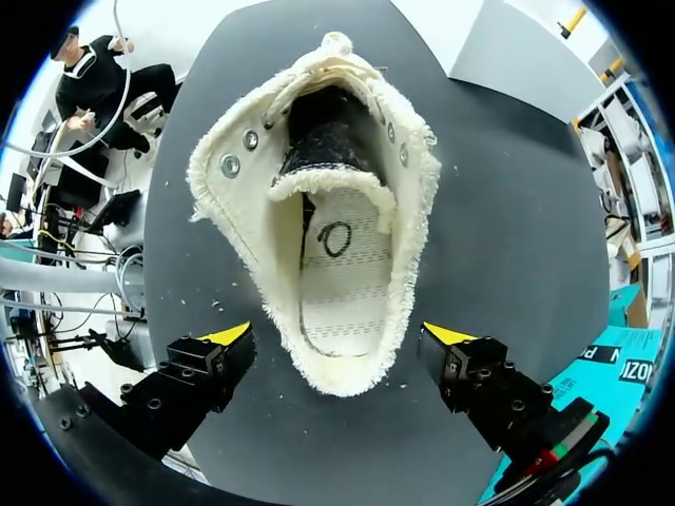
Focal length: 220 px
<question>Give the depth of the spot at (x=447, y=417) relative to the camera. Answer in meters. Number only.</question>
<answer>0.144</answer>
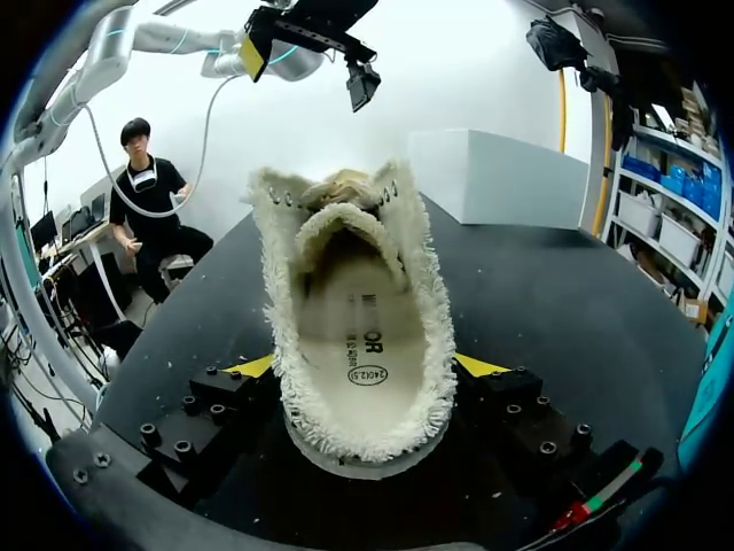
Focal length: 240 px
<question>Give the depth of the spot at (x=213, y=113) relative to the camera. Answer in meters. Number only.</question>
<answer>1.036</answer>
